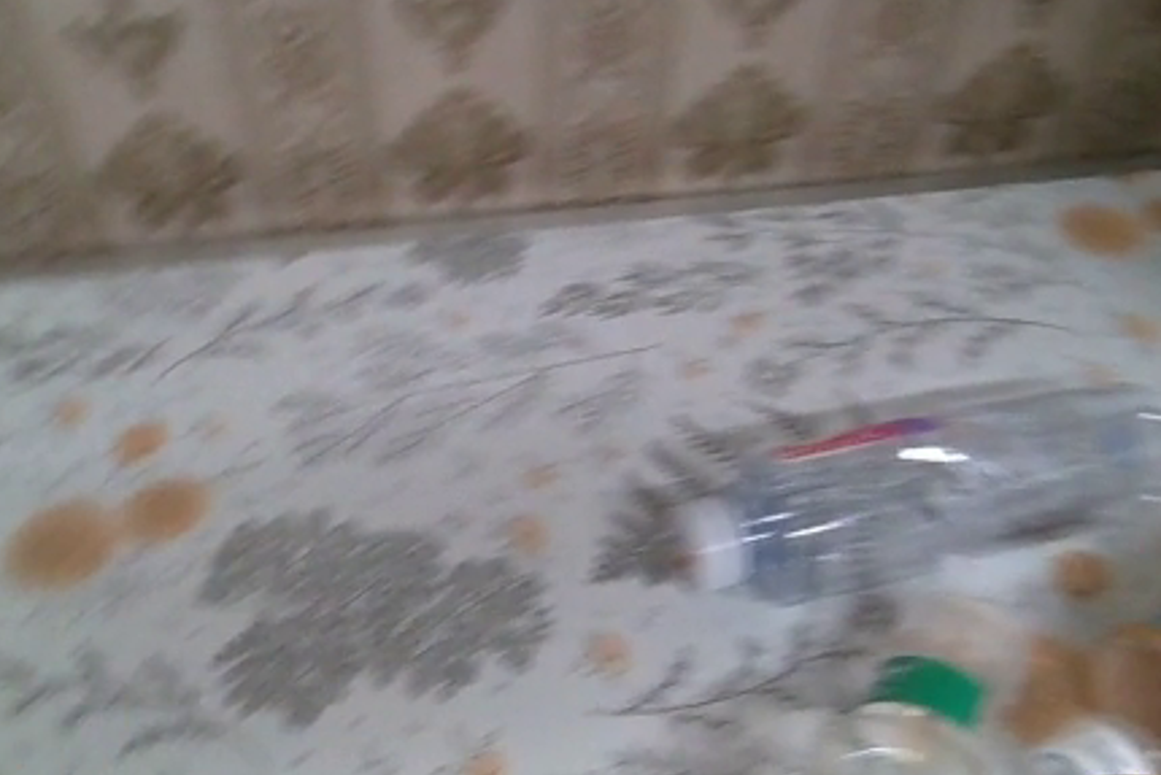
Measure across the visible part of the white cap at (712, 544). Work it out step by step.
Real size ~ 3.1 cm
Opposite edges: (700, 500), (725, 588)
Apparent size = sqrt((725 - 700)**2 + (588 - 500)**2) = 91 px
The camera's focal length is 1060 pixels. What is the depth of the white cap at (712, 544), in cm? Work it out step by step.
Depth = focal length * real size / apparent size = 1060 * 3.1 / 91 = 36.1 cm
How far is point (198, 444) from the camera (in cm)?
43.4
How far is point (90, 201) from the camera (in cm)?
51.3
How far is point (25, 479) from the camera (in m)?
0.423
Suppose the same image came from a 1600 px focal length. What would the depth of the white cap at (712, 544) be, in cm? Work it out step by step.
Depth = focal length * real size / apparent size = 1600 * 3.1 / 91 = 54.5 cm
